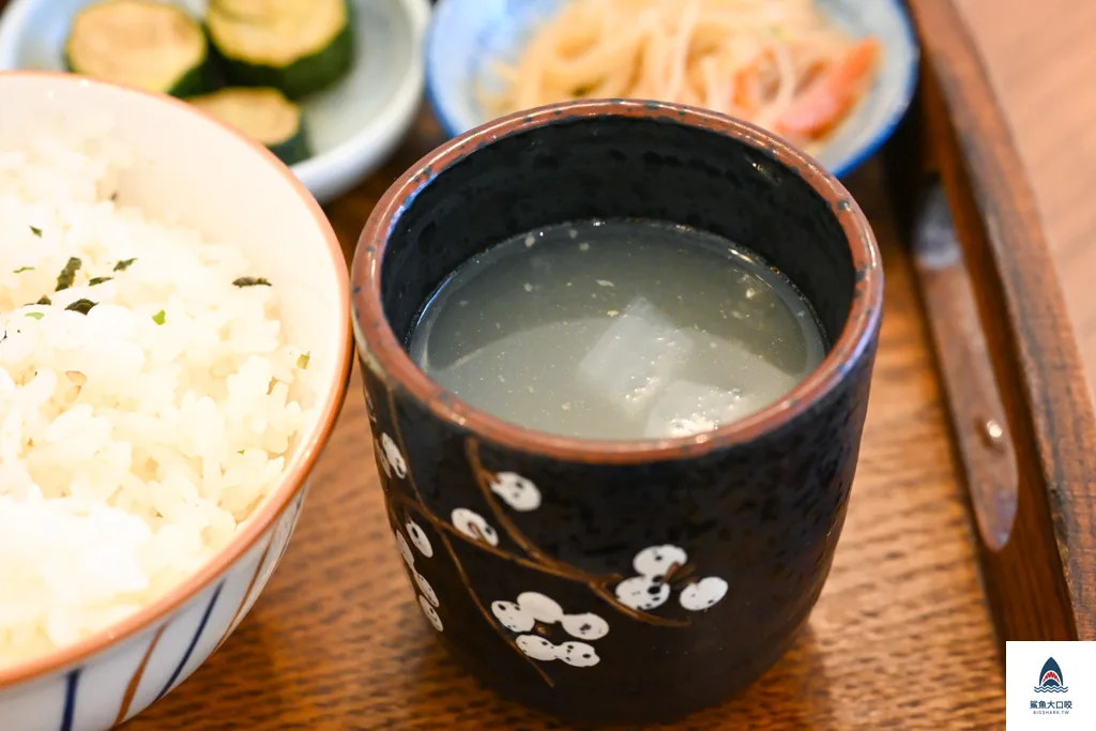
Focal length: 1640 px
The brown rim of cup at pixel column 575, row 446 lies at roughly 9.0 in from the camera.
